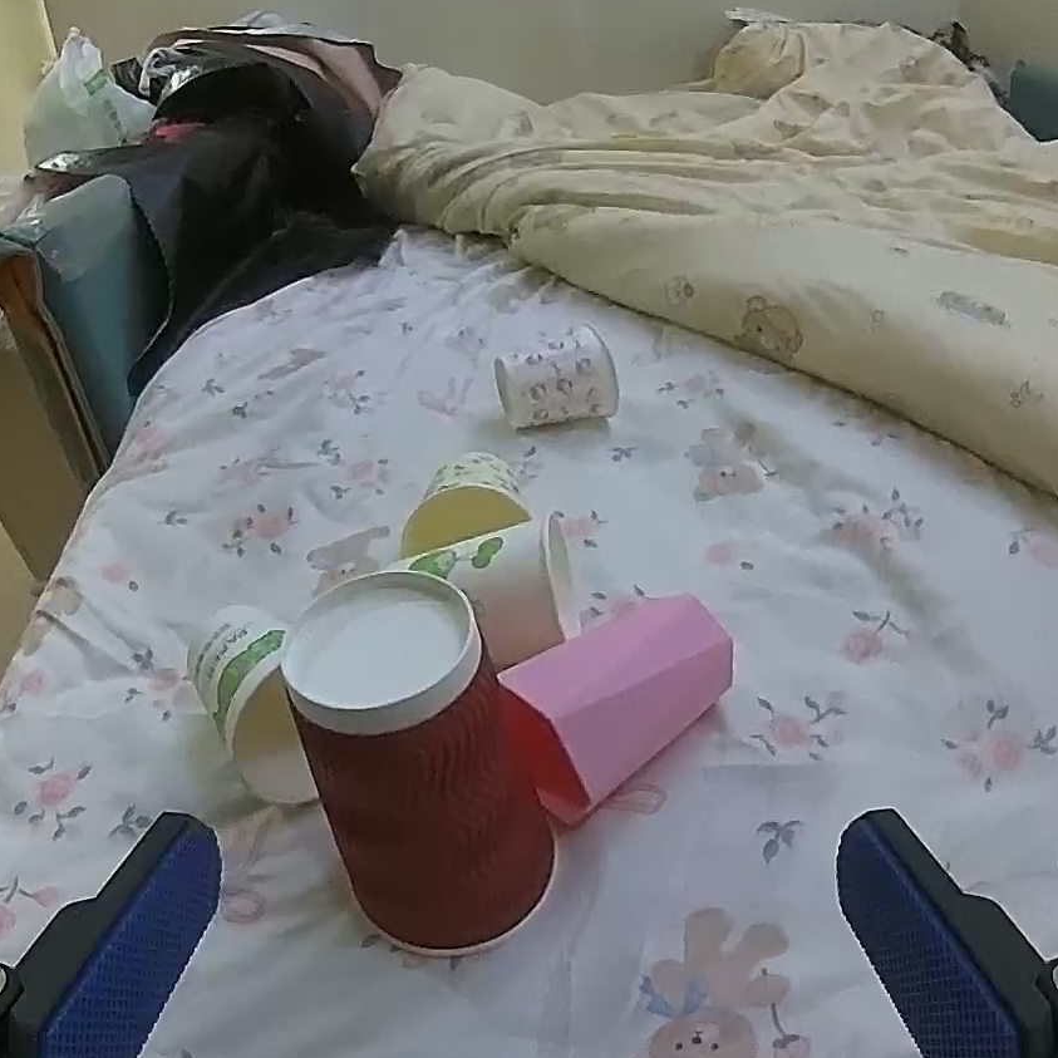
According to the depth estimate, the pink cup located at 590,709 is 27.5 centimeters from the camera.
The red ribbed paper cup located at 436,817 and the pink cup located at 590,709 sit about 7.6 centimeters from each other.
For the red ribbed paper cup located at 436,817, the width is 6.0 centimeters.
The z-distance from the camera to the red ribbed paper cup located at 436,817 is 22.5 centimeters.
